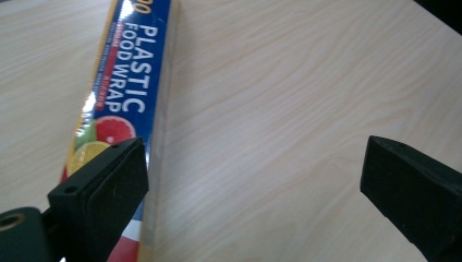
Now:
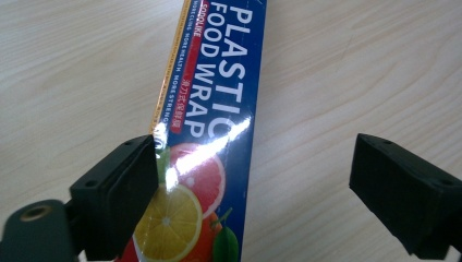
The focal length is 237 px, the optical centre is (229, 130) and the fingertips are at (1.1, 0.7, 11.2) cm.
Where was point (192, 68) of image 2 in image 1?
[111, 67]
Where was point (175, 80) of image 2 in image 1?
[99, 76]
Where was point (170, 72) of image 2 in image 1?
[95, 72]
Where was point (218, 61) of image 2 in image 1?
[130, 62]
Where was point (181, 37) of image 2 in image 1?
[103, 48]
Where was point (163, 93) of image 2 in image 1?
[90, 86]
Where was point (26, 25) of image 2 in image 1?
out of view
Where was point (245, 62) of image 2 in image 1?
[151, 62]
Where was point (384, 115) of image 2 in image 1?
[271, 97]
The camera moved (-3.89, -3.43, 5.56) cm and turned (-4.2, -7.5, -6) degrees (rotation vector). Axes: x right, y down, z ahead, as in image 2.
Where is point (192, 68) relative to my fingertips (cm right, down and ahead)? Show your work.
Match in image 1: (111, 67)
Lens distortion: small
Without the rotation = (111, 67) rotated by (4.2, 7.5, 6) degrees = (153, 42)
Disparity in x = 153 - 192 = -39 px
Pixels from centre = 153 - 229 = -76 px
Depth = (focal length · move right - pixels from centre · move ahead) / disparity = (237 · (-3.89) - (-76) · 5.56) / (-39) = (-921.93 - (-422.56)) / (-39) = -499.37 / (-39) = 12.8 cm
Right of the camera = (x - centre x) · depth / focal length = (192 - 229) · 12.8 / 237 = -2.0 cm
Down from the camera = (y - centre y) · depth / focal length = (68 - 130) · 12.8 / 237 = -3.3 cm
From the fingertips = (right, down, depth) - fingertips = (-2.0, -3.3, 12.8) - (1.1, 0.7, 11.2) = (-3.1, -4.0, 1.6) cm
Between the fingers? no
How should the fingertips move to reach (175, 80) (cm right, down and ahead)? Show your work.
Match in image 1: (99, 76)
Lens distortion: small
Without the rotation = (99, 76) rotated by (4.2, 7.5, 6) degrees = (141, 50)
Disparity in x = 141 - 175 = -34 px
Pixels from centre = 141 - 229 = -88 px
Depth = (focal length · move right - pixels from centre · move ahead) / disparity = (237 · (-3.89) - (-88) · 5.56) / (-34) = (-921.93 - (-489.28)) / (-34) = -432.65 / (-34) = 12.7 cm
Right of the camera = (x - centre x) · depth / focal length = (175 - 229) · 12.7 / 237 = -2.9 cm
Down from the camera = (y - centre y) · depth / focal length = (80 - 130) · 12.7 / 237 = -2.7 cm
From the fingertips = (right, down, depth) - fingertips = (-2.9, -2.7, 12.7) - (1.1, 0.7, 11.2) = (-4.0, -3.4, 1.5) cm
Between the fingers? no
